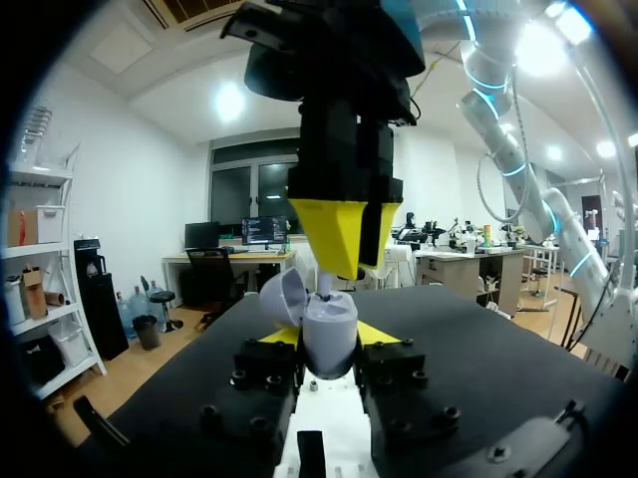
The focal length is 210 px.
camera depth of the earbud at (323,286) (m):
0.098
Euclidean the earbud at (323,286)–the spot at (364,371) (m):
0.044
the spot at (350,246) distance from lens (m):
0.085
